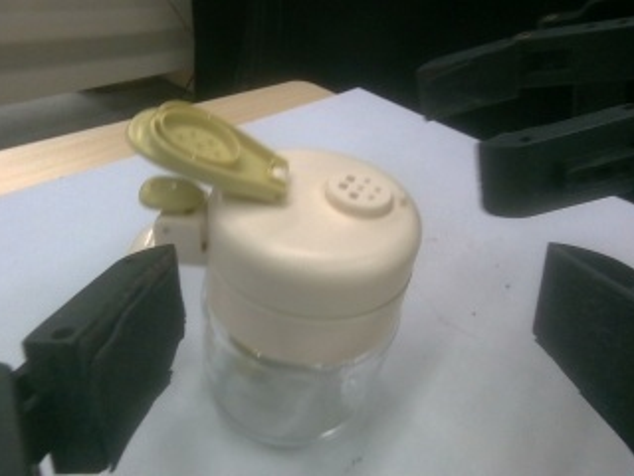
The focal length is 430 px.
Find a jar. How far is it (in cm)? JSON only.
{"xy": [310, 298], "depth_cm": 13.2}
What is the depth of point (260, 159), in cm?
14.9
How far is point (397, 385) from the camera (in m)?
0.231
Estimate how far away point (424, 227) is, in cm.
35.3
